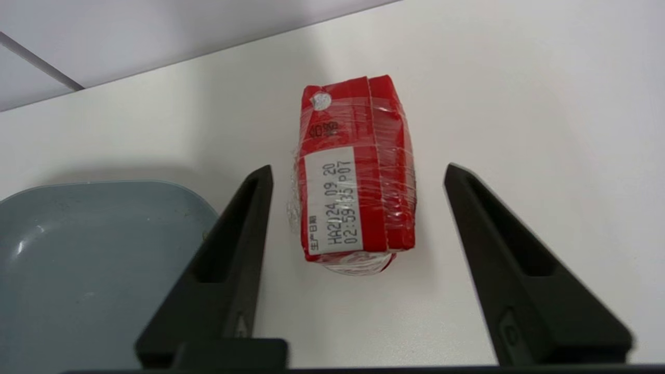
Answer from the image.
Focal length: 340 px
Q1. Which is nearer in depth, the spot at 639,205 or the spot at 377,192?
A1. the spot at 377,192

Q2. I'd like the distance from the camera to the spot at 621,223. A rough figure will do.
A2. 17 centimeters

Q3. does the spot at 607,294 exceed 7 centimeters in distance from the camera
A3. yes

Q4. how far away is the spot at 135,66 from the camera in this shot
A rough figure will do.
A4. 21 centimeters

